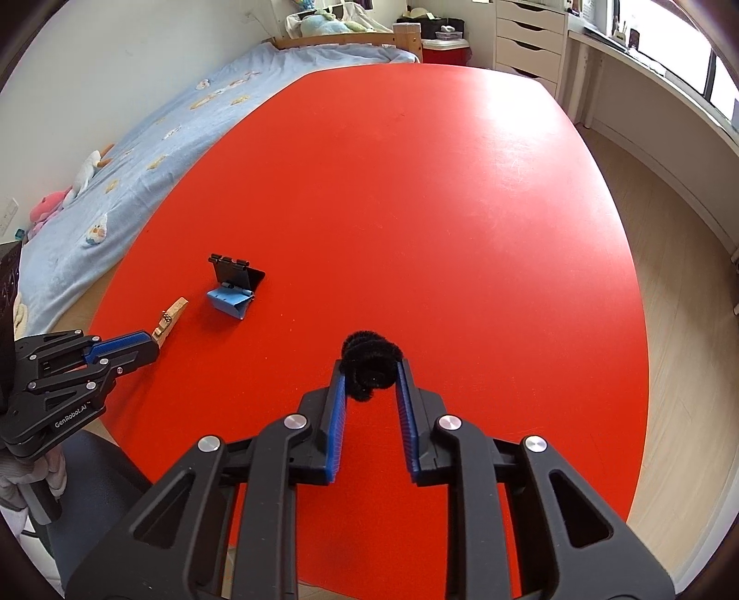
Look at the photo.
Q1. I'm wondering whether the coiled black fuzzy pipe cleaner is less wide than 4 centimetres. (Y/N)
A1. Y

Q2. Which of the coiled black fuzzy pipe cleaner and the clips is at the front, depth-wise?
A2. The coiled black fuzzy pipe cleaner

